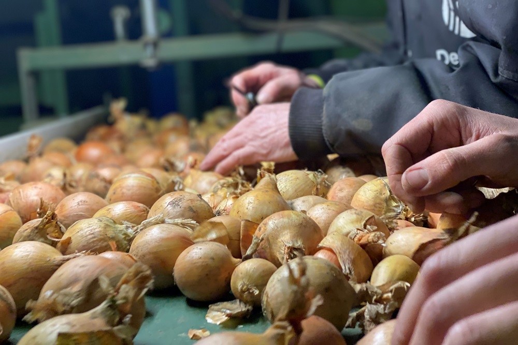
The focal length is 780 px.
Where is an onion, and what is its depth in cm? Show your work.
Pixel: (81, 289)
Opposite edges: (27, 304), (127, 270)
Apparent size = √((127 − 27)² + (304 − 270)²) = 106 px
Real size ≈ 7.9 cm
Depth = focal length × real size / apparent size = 780 × 7.9 / 106 = 58.1 cm
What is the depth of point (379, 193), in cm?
70.7
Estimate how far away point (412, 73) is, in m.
0.83
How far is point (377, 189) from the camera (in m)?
0.71
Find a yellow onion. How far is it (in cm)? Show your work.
Pixel: (319, 285)
Opposite edges: (266, 286), (355, 294)
Apparent size = √((355 − 266)² + (294 − 286)²) = 89 px
Real size ≈ 6.5 cm
Depth = focal length × real size / apparent size = 780 × 6.5 / 89 = 57.0 cm
